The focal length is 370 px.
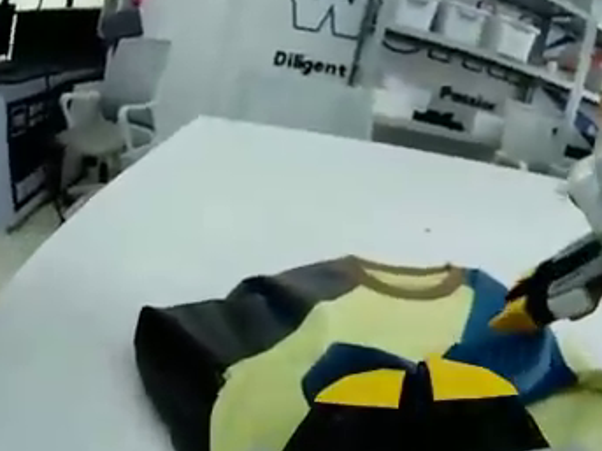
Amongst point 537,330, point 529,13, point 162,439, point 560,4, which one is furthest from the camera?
point 529,13

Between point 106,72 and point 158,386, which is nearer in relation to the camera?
point 158,386

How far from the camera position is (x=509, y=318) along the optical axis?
273mm

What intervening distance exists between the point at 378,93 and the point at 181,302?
76.89 inches

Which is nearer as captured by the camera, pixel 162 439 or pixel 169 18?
pixel 162 439

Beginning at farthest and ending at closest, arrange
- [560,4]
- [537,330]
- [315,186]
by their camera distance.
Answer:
[560,4] > [315,186] > [537,330]

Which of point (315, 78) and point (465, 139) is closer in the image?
point (465, 139)

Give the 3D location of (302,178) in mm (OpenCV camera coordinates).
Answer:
(2, -82, 653)

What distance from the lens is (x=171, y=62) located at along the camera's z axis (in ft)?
7.42

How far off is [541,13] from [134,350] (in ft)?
10.78

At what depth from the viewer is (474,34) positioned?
189.3 cm

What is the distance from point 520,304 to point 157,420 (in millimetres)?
286

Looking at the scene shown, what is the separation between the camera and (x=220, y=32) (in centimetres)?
225.4

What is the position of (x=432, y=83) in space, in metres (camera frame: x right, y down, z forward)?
(0.967, -1.091, 2.563)

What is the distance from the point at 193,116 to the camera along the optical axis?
246.9 centimetres

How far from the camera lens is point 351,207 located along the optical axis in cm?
55.8

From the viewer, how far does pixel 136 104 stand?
5.507 feet

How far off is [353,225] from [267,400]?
32.3 centimetres

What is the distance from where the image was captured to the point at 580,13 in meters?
1.75

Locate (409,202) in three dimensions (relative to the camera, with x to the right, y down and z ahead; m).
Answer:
(0.185, -0.039, 0.616)

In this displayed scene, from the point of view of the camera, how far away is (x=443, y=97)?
2.61 metres

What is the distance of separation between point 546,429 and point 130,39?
2.39 metres

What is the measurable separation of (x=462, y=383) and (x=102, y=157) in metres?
1.88
